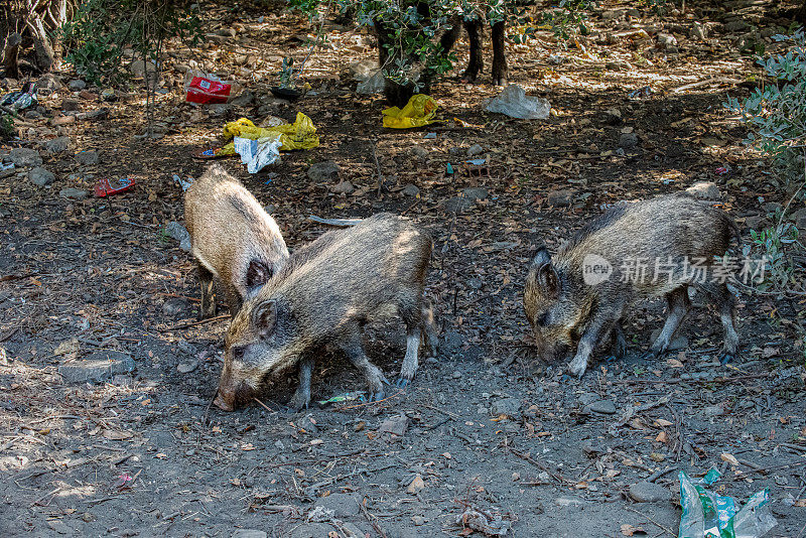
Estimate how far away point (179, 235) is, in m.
7.906
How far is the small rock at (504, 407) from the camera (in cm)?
521.9
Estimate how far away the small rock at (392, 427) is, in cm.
500.4
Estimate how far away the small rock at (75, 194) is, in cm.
877.3
